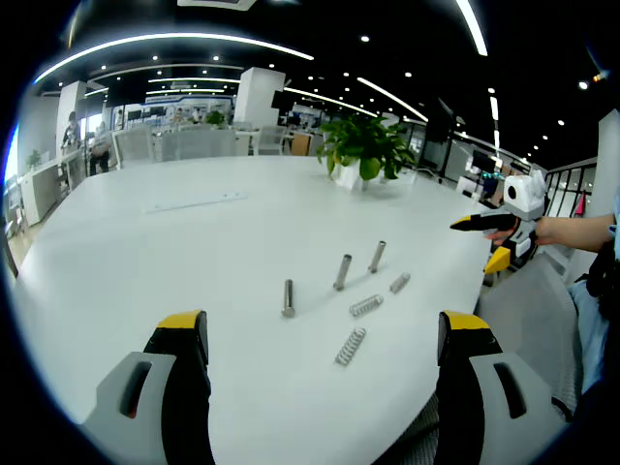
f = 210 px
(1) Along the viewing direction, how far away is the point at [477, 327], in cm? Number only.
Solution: 7.1
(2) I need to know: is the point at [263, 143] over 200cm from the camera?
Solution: yes
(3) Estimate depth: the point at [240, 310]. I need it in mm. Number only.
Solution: 222
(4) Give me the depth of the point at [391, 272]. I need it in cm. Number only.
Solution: 34.5
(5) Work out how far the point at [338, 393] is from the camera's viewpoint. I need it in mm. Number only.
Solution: 149
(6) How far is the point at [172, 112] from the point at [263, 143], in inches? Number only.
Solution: 160.2
